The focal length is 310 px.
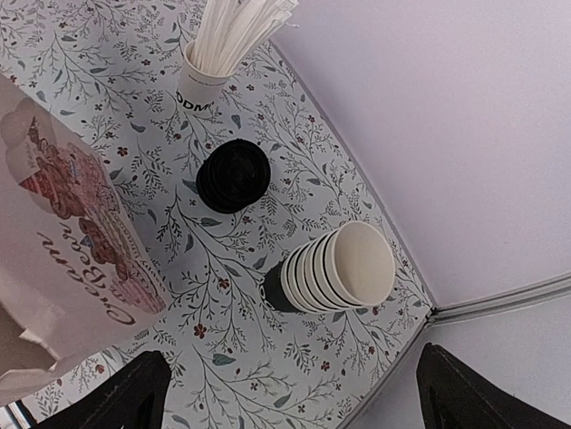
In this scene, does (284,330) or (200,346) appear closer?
(200,346)

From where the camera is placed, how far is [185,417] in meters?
0.320

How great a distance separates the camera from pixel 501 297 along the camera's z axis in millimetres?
522

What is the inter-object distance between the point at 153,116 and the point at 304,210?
301mm

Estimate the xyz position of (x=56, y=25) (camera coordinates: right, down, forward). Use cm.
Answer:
(-44.0, -36.0, 40.1)

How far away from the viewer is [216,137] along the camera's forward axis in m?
0.498

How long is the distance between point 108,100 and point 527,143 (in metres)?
0.698

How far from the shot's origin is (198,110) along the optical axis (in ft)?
1.565

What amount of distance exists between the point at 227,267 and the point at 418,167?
1.370ft

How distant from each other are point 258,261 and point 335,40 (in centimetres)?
48.7

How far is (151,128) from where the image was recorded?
17.42 inches

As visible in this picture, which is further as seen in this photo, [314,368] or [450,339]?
[450,339]

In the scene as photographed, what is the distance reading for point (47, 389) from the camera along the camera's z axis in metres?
0.248

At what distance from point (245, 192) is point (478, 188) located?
425 millimetres

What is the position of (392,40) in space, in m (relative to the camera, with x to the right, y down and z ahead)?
(0.206, -0.333, 0.503)

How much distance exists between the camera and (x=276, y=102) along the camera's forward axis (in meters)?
0.601

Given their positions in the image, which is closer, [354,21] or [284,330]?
[284,330]

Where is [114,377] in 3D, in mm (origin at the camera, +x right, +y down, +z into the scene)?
(-49, 47, 71)

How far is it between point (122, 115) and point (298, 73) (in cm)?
43.5

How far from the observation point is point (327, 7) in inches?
22.18

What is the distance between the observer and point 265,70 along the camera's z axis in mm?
623
